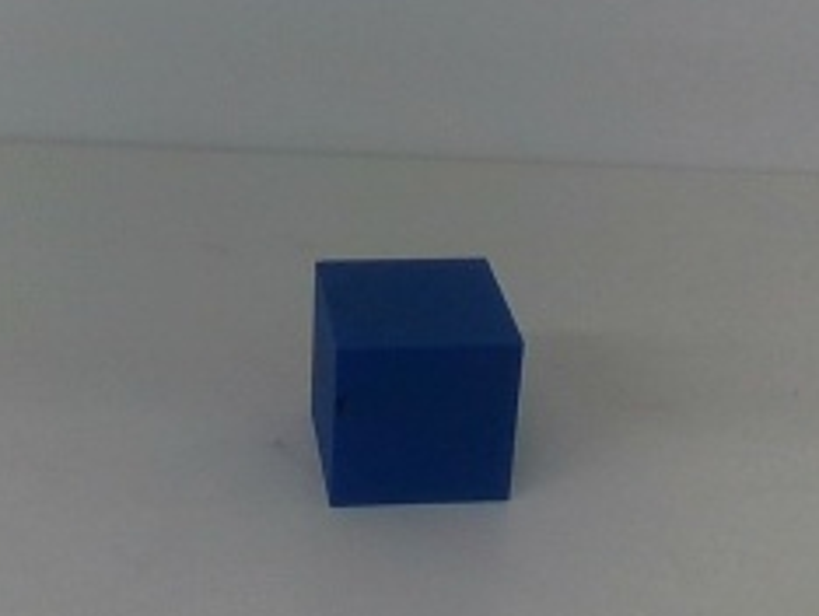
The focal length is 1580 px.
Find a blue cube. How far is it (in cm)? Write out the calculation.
Location: (414, 348)
Endpoints: (418, 260), (418, 502)
Size in the image = 502 - 260 = 242 px
True size ≈ 6.8 cm
Distance from the camera = focal length × true size / size in the image = 1580 × 6.8 / 242 = 44.4 cm
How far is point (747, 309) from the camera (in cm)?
54.5
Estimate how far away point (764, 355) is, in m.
0.516
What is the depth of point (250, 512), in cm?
42.9
